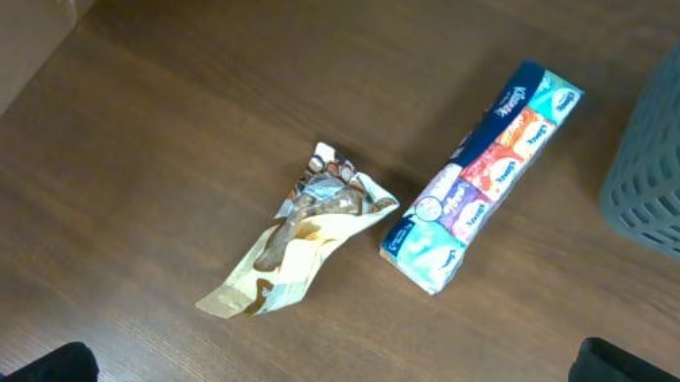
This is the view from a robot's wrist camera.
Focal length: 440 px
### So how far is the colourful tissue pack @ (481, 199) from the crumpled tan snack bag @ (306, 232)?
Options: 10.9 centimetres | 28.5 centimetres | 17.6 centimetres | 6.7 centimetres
17.6 centimetres

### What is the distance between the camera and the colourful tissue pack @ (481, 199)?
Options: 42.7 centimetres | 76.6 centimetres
42.7 centimetres

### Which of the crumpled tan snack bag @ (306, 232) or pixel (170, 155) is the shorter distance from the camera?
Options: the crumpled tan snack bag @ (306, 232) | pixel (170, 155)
the crumpled tan snack bag @ (306, 232)

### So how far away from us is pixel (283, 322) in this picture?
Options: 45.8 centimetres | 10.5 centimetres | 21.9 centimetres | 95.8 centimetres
45.8 centimetres

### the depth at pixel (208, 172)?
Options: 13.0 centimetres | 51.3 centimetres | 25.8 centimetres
51.3 centimetres

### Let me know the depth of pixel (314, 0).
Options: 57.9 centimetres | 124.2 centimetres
57.9 centimetres

